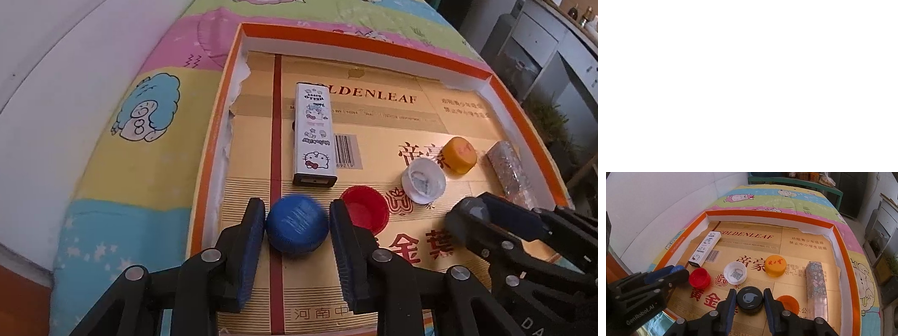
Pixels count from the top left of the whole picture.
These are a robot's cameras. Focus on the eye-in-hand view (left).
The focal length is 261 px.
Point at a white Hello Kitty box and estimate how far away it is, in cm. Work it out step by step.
Location: (313, 134)
Endpoints: (294, 134), (333, 134)
Size in pixels = 333 - 294 = 39 px
Real size ~ 2.5 cm
Depth = focal length * real size / size in pixels = 261 * 2.5 / 39 = 16.7 cm
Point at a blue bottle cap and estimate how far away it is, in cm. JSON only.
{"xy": [298, 223], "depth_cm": 11.4}
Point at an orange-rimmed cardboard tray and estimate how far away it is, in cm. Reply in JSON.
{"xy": [363, 45], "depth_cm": 23.5}
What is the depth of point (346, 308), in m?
0.111
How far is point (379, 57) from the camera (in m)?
0.244
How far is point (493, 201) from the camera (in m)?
0.136
